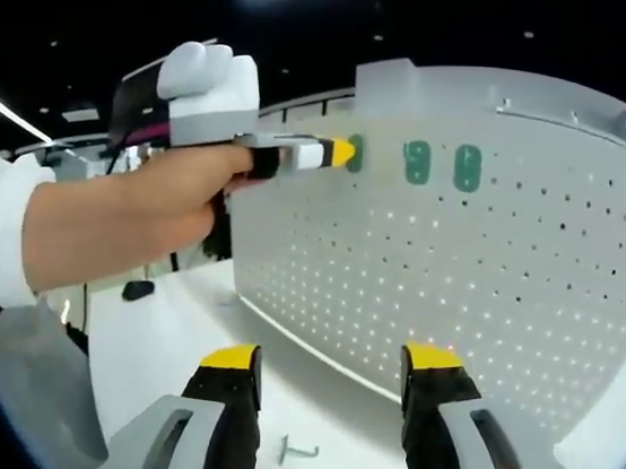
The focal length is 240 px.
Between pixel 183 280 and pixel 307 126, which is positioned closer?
pixel 307 126

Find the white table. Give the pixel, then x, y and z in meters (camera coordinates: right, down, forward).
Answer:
[158,328], at (-0.318, 0.188, 0.388)

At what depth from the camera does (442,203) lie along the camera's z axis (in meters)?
0.20

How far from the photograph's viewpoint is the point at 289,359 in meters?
0.36

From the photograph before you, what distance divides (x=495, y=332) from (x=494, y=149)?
7.06 inches

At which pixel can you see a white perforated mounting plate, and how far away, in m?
(485, 295), 0.183 m

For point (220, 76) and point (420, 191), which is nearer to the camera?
point (220, 76)

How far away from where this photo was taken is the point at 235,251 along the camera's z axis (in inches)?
20.46

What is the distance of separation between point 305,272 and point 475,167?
0.27 m

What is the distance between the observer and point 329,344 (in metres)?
0.35

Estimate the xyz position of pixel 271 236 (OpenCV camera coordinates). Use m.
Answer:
(-0.071, 0.004, 0.409)

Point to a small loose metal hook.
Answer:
(295, 452)

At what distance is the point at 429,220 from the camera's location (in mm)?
217

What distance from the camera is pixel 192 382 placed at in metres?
0.07

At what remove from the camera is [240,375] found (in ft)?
0.26

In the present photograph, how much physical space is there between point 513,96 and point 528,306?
108.30 inches

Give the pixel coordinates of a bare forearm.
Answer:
(113, 227)

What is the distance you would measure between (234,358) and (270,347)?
0.33 metres

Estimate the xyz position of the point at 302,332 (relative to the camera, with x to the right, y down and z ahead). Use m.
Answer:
(-0.020, 0.171, 0.392)

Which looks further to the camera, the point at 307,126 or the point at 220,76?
the point at 307,126

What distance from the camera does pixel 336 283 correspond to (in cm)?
31.9
